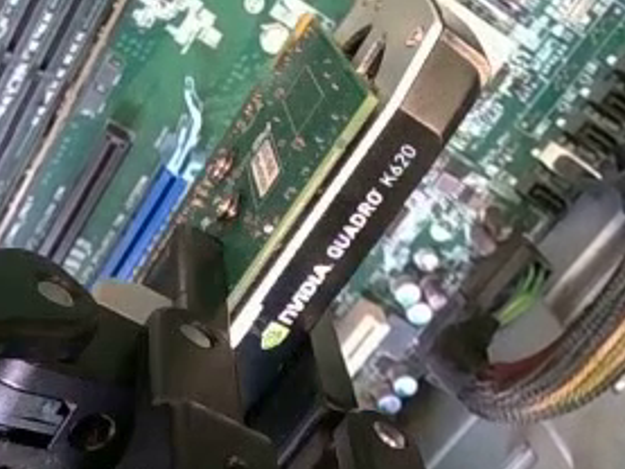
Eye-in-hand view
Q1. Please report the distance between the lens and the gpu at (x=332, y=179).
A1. 0.127 meters.

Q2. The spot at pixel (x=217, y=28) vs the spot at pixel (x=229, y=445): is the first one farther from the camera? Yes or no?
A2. Yes.

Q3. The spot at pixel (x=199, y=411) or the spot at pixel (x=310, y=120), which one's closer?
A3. The spot at pixel (x=199, y=411).

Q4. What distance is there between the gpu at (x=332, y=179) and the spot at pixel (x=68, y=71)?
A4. 0.157 meters.

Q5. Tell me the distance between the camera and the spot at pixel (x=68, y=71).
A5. 0.259 meters.

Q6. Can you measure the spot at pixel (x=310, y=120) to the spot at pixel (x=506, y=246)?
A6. 0.163 meters.

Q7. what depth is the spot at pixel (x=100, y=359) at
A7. 0.109 meters.

